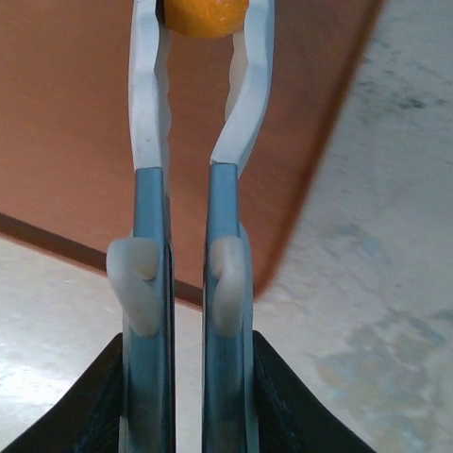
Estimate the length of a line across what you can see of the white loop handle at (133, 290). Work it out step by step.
Actual size ≈ 1.9 cm
Edge pixels: (132, 238), (134, 331)
Apparent size = √((134 - 132)² + (331 - 238)²) = 93 px
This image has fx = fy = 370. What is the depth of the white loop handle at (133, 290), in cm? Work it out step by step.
Depth = focal length × actual size / apparent size = 370 × 1.9 / 93 = 7.6 cm
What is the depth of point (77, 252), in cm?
20.2
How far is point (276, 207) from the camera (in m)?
0.22
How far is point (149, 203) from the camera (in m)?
0.08
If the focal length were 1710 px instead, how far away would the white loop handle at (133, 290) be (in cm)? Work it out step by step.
Depth = focal length × actual size / apparent size = 1710 × 1.9 / 93 = 34.9 cm
